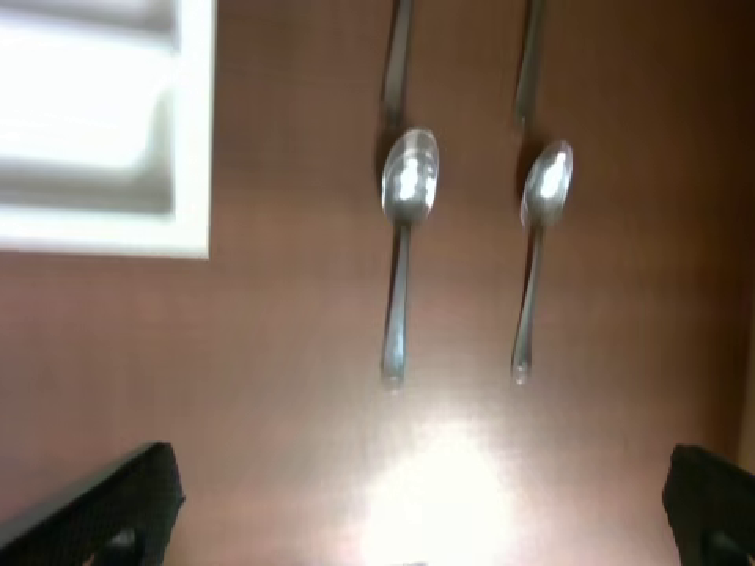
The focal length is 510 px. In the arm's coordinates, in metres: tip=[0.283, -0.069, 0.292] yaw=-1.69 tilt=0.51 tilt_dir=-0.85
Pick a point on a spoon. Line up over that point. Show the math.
Spoon: at (545, 191)
Spot straight below the gripper: (275, 306)
Error right in the picture ≈ 0.220 m
Error up in the picture ≈ 0.093 m
Picture right, in the arm's axes = (cos(yaw), sin(yaw)) = (cos(-1.69), sin(-1.69)) = (-0.119, -0.993)
Picture up, in the arm's axes = (-sin(yaw), cos(yaw)) = (0.993, -0.119)
Move = error right * picture right + error up * picture up = 0.220 * (-0.119, -0.993) + 0.093 * (0.993, -0.119) = (0.066, -0.230) m
Goal = tip + move = (0.283, -0.069) + (0.066, -0.230) = (0.349, -0.299) m
Distance to move = sqrt(0.066^2 + (-0.230)^2) = 0.239 m
Lined up before moving (within 0.02 m)? 0.239 >= 0.02, so no
